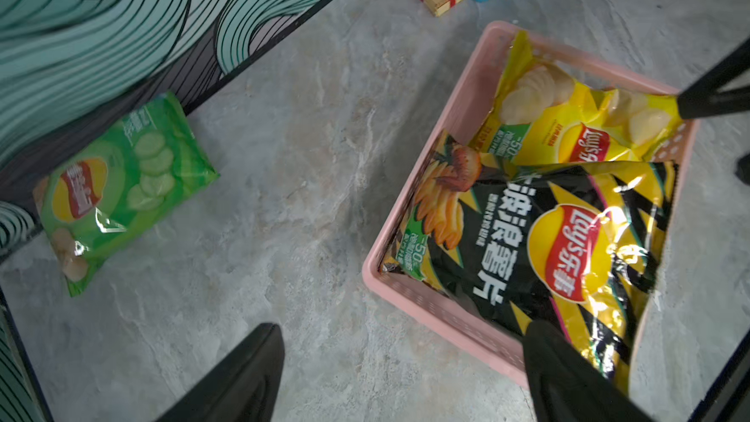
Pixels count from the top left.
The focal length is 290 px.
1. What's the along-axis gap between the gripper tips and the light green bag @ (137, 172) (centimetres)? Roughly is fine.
25 centimetres
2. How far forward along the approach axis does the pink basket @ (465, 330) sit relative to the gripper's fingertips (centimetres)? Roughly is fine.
14 centimetres
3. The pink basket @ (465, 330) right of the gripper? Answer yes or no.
yes
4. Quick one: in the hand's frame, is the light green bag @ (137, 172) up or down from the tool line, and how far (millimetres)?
down by 68 millimetres
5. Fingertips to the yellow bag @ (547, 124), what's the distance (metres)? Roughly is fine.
0.31 metres
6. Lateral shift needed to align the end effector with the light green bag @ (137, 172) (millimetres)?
left by 326 millimetres
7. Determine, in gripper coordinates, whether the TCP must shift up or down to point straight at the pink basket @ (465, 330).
down
